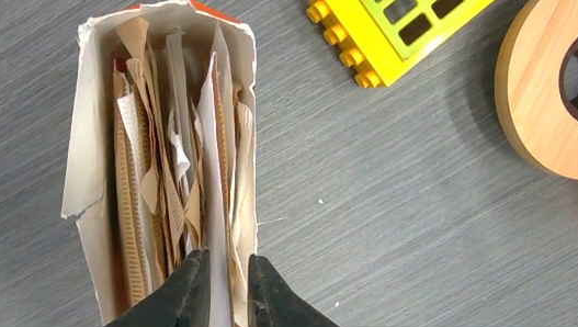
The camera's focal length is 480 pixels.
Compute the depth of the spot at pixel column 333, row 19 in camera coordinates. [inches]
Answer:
roughly 10.7 inches
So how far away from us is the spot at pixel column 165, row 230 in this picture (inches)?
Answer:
roughly 6.8 inches
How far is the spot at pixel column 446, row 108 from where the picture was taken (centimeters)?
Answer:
roughly 31.6 centimeters
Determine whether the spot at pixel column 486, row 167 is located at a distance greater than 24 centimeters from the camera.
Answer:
yes
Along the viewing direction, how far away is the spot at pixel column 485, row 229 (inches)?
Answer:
roughly 13.1 inches
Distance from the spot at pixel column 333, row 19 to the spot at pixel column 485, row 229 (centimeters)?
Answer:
roughly 17.5 centimeters
